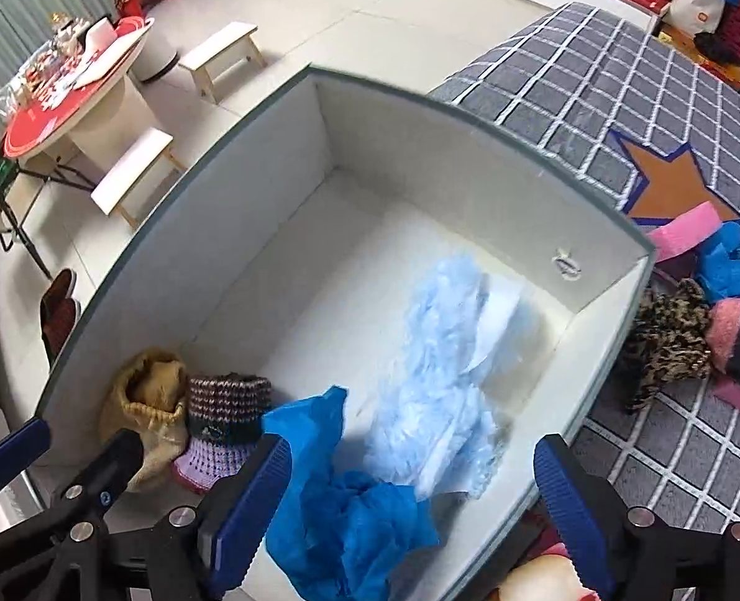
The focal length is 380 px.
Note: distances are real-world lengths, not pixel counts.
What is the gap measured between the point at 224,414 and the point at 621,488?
233mm

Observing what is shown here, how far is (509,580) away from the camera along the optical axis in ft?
0.40

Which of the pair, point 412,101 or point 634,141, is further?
point 634,141

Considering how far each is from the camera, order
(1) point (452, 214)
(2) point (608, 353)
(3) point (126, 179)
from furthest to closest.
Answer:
(3) point (126, 179) → (1) point (452, 214) → (2) point (608, 353)

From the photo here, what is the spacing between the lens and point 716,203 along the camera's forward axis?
229 millimetres

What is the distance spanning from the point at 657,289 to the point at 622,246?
4.54 inches

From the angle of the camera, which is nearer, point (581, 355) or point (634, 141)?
point (581, 355)

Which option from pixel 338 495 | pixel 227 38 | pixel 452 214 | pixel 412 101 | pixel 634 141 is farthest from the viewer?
pixel 227 38

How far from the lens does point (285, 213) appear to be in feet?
0.85

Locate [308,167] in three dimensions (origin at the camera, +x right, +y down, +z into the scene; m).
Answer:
(-0.043, -0.091, 0.250)

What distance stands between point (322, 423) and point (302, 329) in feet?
0.29

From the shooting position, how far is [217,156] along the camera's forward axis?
176 mm

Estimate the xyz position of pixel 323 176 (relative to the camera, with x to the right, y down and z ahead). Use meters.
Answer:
(-0.035, -0.091, 0.270)

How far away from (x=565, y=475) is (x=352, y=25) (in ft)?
5.51

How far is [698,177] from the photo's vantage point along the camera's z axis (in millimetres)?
241

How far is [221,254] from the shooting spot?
22.6 cm

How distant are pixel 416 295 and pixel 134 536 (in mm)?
173

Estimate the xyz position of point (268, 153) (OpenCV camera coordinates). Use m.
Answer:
(-0.060, -0.087, 0.208)

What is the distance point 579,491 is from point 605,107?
0.35 m

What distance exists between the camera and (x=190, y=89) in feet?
4.27

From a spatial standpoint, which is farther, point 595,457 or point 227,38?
point 227,38

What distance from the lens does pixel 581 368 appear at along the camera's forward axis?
0.14 metres

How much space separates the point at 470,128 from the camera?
0.17 meters
